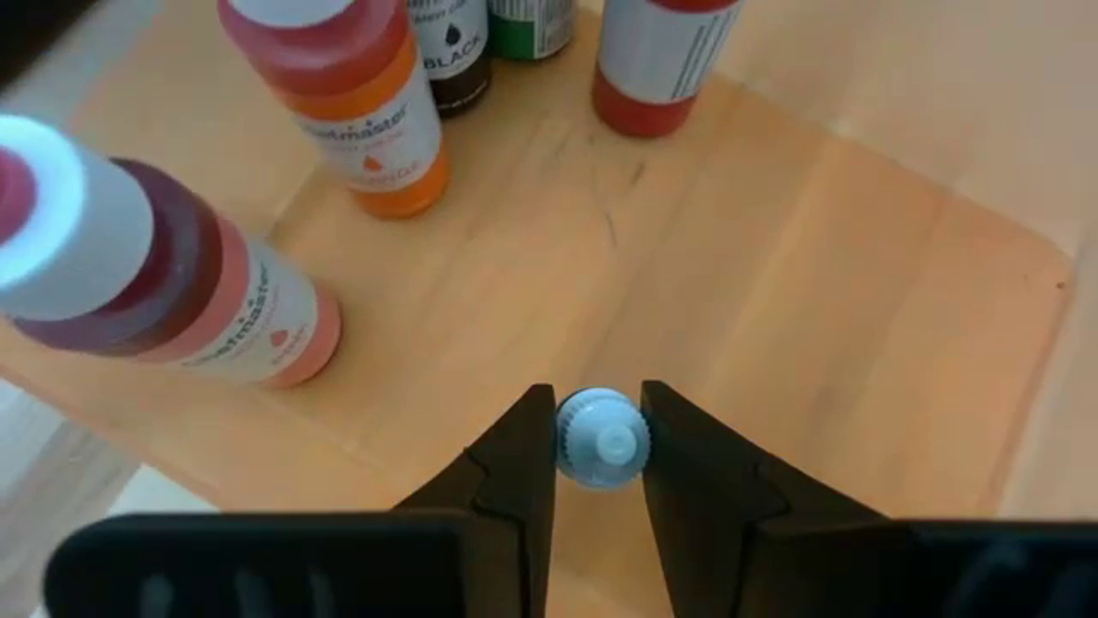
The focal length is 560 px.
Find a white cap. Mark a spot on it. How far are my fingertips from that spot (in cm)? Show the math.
Where the fingertips would meet: at (604, 412), depth ~ 11.0 cm
White cap: at (74, 203), depth ~ 7.4 cm
Forward = object depth - fingertip depth = 7.4 - 11.0 = -3.6 cm
Right of the fingertips ~ -7.5 cm
Down from the fingertips ~ -3.4 cm
Distance = sqrt(forward**2 + right**2 + down**2) = sqrt((-3.6)**2 + (-7.5)**2 + (-3.4)**2) = 9.0 cm
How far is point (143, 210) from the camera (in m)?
0.09
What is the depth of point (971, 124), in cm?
18.9
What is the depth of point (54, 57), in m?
0.18
